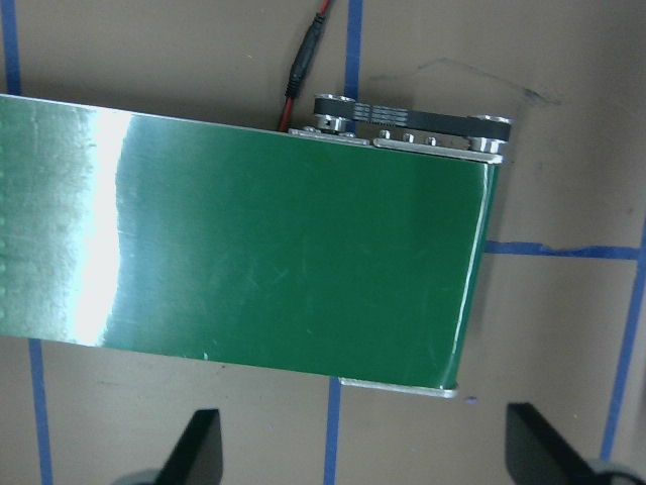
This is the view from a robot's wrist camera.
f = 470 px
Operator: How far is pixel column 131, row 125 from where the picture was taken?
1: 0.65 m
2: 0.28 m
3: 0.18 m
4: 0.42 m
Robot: 2
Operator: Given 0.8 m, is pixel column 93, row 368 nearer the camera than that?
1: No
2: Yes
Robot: 2
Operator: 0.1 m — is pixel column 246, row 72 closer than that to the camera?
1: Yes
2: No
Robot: 2
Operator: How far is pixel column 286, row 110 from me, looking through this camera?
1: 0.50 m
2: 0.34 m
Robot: 2
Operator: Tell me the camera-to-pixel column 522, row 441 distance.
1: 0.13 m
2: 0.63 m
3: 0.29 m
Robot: 1
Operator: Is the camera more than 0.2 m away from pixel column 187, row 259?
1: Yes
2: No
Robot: 1
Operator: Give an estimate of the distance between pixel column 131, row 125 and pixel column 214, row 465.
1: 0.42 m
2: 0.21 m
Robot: 2
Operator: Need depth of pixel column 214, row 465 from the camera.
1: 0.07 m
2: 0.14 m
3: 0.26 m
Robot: 2
